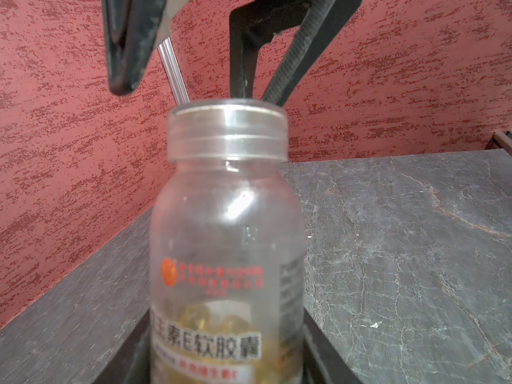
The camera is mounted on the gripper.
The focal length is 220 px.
Compute the real length of the lid. Tell me briefly. The span of the lid along its longest direction is 0.035 metres.
What depth would a depth sensor at the camera report for the lid? Tell me briefly. The camera is separated from the lid by 0.058 metres.
